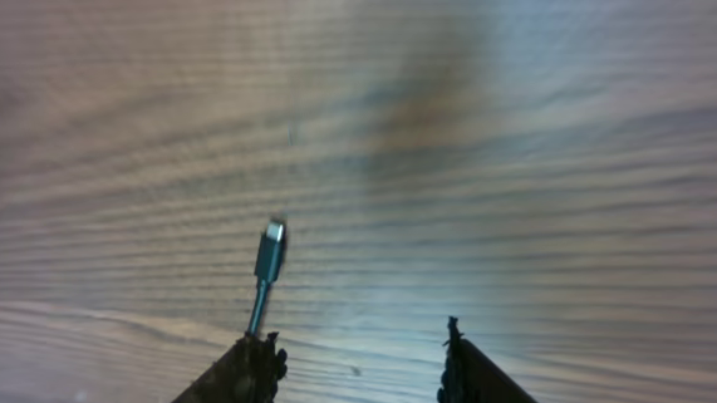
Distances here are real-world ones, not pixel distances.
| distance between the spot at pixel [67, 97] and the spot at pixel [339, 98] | 130 millimeters. |
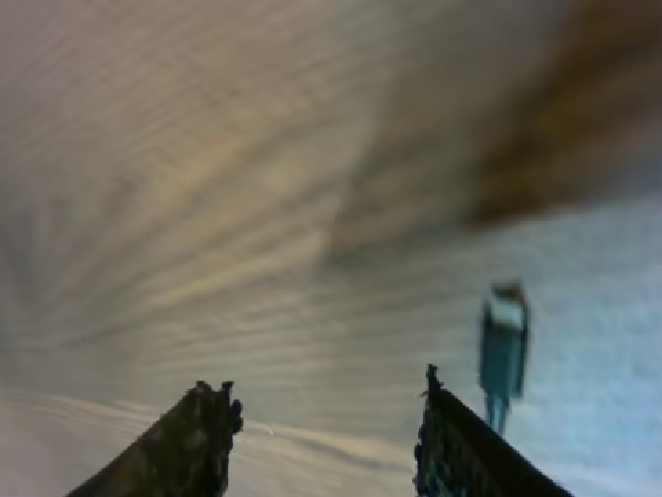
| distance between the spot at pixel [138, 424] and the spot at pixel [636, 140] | 280 millimeters. |
